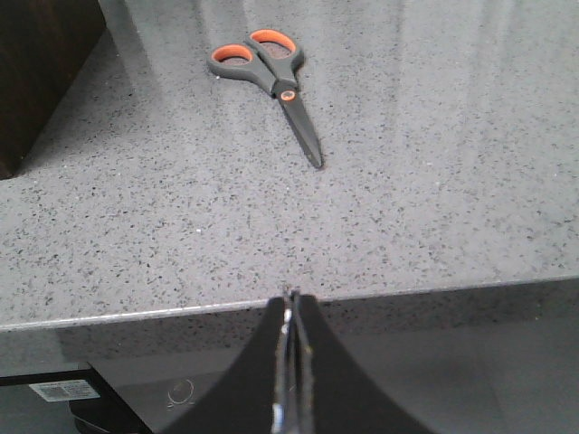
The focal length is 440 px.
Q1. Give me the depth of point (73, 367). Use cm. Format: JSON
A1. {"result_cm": 29.6}

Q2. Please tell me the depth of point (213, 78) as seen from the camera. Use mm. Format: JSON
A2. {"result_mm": 389}

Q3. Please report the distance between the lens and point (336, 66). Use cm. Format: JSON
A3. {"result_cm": 38.0}

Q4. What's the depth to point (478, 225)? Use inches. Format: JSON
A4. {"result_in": 9.5}

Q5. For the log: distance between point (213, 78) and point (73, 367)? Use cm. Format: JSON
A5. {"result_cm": 25.0}

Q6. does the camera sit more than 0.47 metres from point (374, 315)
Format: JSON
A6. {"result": false}

